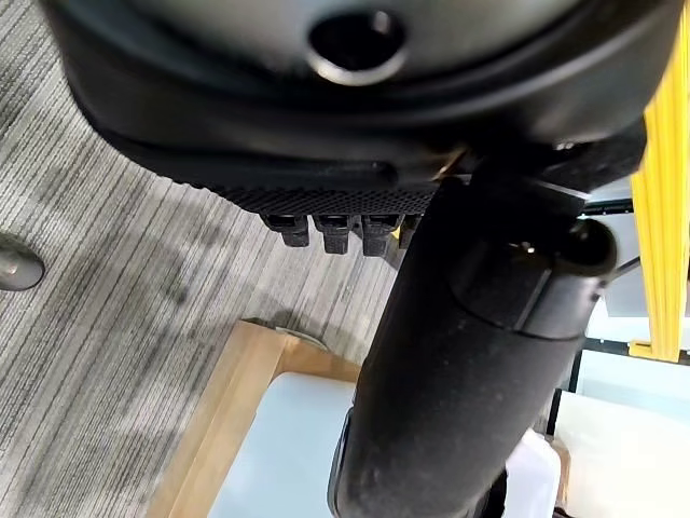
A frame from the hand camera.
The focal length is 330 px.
> how far the surface at x=507, y=312 from the surface at x=312, y=391
[A] 39.2 cm [B] 8.0 cm [C] 13.6 cm [D] 23.1 cm
[A]
> distance from camera to the surface at x=507, y=312?
[A] 6.4 cm [B] 13.6 cm
[A]
> depth from camera for the surface at x=602, y=232
[A] 3.3 cm [B] 0.8 cm [C] 1.7 cm [D] 6.6 cm
[D]
> What is the true 3D distance from the surface at x=291, y=364 to the surface at x=510, y=85?
[A] 48.9 cm [B] 34.9 cm [C] 68.6 cm
[A]
> What's the depth to the surface at x=249, y=461?
[A] 42.2 cm [B] 76.2 cm
[A]
> depth of the surface at x=291, y=364
[A] 48.9 cm [B] 29.2 cm
[A]
